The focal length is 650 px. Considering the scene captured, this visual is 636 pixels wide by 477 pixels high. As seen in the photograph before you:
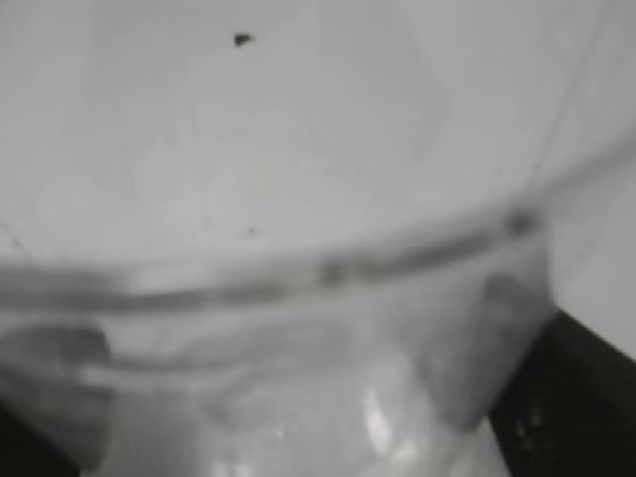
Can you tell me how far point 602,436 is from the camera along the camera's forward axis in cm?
8.3

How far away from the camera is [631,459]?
2.99 inches

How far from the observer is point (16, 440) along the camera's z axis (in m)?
0.088

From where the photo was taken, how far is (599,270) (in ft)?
0.446

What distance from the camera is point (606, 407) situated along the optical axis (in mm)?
82

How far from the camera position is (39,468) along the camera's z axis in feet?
0.313

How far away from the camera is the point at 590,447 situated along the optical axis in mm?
86
